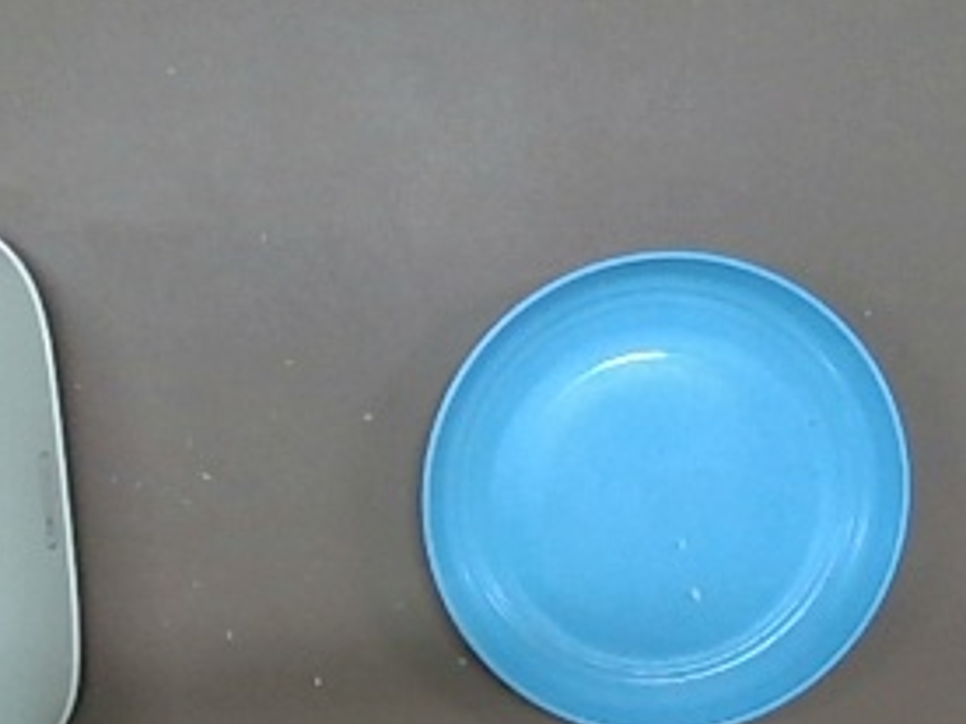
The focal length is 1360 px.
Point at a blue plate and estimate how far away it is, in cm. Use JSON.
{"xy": [663, 494], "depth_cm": 56.4}
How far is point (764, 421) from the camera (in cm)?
55.9
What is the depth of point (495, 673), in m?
0.58
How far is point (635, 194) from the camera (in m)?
0.55
